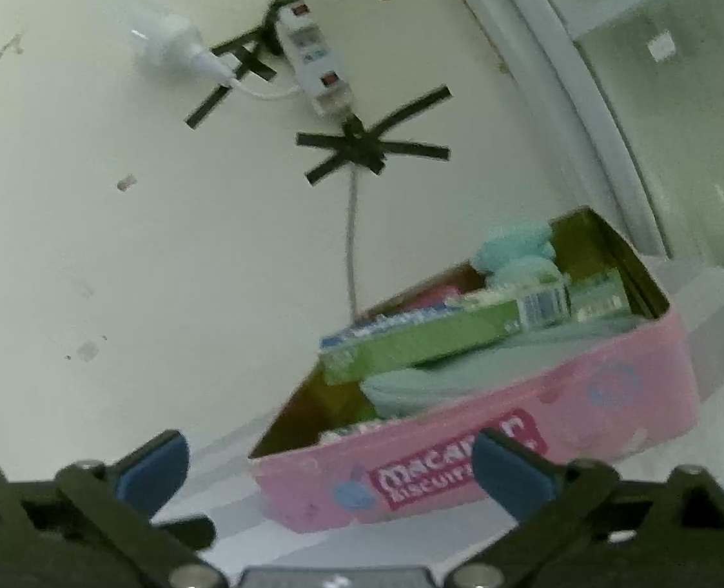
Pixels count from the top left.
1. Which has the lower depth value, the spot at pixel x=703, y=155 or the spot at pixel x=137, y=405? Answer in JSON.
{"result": "spot at pixel x=703, y=155"}
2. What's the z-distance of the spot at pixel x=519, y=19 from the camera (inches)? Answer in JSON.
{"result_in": 22.7}
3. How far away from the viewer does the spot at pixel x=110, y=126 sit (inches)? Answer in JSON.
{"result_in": 23.7}
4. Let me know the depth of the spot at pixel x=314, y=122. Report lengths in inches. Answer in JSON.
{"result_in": 25.3}
